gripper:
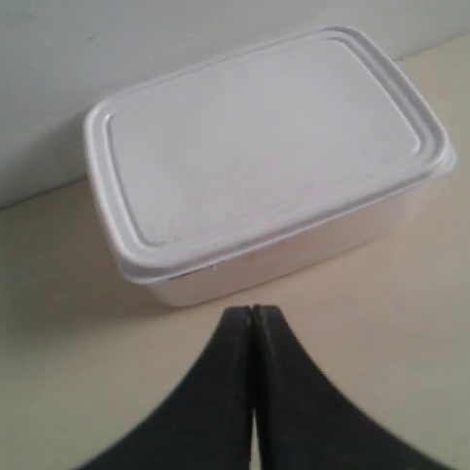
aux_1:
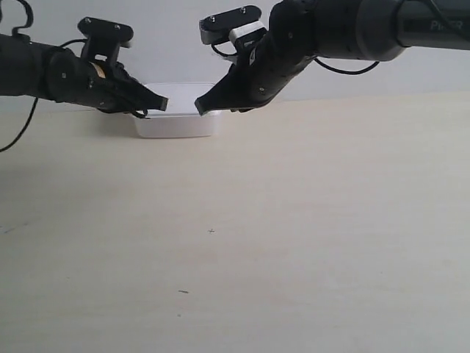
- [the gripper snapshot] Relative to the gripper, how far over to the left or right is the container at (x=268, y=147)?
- 0.010m right
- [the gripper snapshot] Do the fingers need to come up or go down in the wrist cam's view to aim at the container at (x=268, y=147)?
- Up
